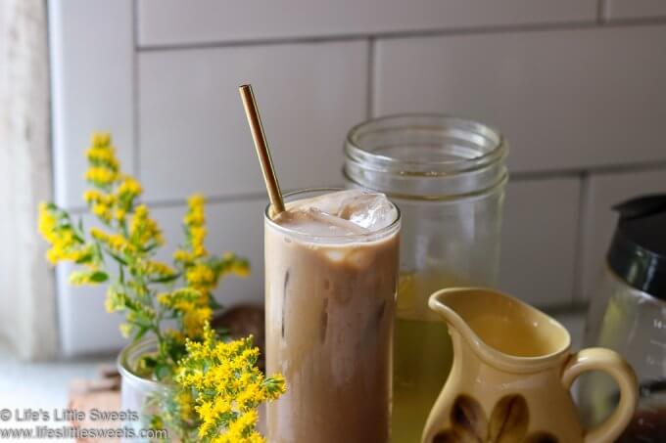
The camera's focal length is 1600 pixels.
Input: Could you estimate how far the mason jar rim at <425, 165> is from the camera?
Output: Maybe 836 mm.
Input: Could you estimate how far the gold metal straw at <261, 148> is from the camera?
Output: Maybe 770 mm.
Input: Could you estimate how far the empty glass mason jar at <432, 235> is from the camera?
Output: Maybe 851 mm.
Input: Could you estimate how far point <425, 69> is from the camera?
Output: Maybe 965 mm.
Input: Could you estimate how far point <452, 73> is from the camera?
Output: Maybe 971 mm.
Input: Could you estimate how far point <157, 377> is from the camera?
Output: Maybe 837 mm.
